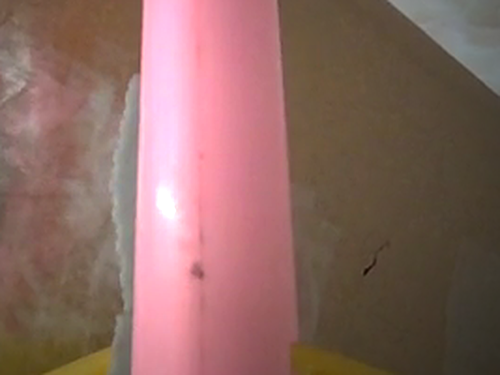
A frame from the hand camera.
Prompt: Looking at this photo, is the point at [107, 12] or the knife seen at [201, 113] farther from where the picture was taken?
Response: That would be the point at [107, 12].

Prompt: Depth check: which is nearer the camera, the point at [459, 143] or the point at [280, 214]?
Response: Going with the point at [280, 214].

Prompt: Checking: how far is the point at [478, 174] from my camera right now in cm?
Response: The depth is 16.3 cm.

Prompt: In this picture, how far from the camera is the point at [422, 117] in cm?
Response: Somewhere near 15.0 cm.

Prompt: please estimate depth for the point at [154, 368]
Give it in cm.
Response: Roughly 5.6 cm from the viewpoint.

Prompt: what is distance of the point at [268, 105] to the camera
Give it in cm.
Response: The point at [268, 105] sits about 6.1 cm away.

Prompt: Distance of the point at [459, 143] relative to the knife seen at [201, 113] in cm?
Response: approx 11.1 cm

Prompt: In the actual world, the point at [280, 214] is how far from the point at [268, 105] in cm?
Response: It's about 0.9 cm.

